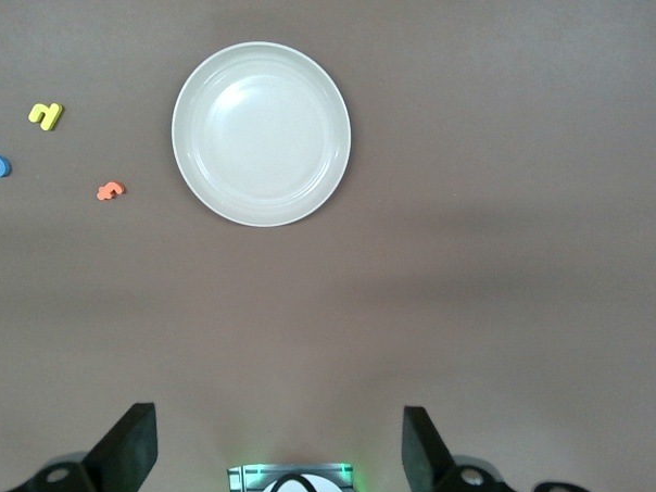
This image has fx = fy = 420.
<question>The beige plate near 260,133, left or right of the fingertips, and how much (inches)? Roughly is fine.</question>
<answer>It's 2 in to the left.</answer>
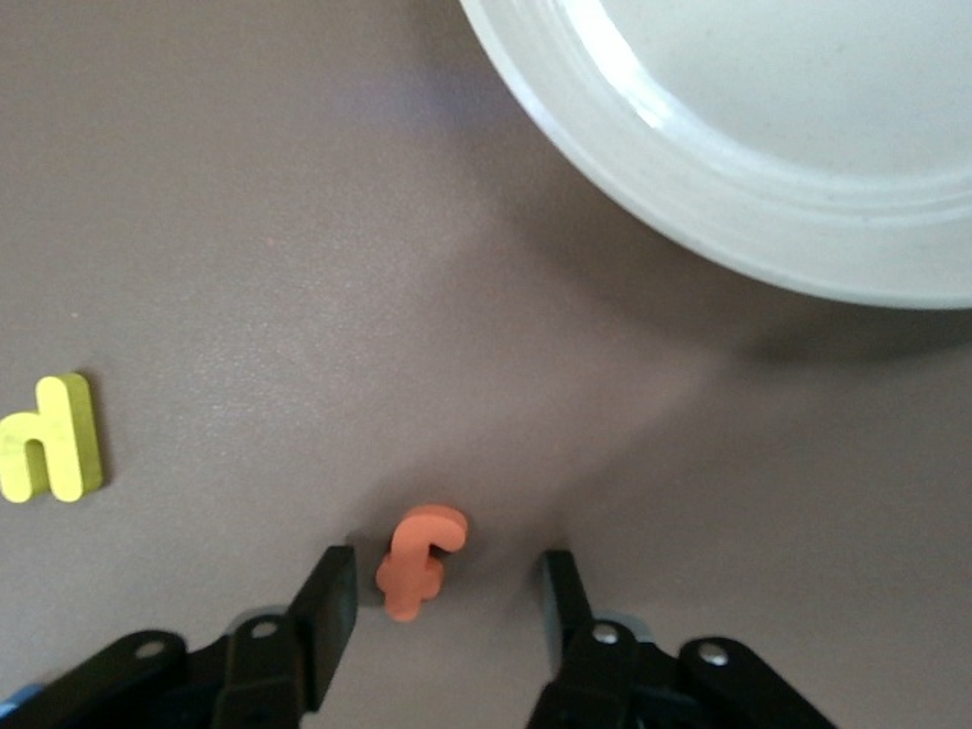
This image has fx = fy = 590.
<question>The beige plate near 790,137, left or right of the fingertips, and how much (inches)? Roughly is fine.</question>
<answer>It's 3 in to the right.</answer>
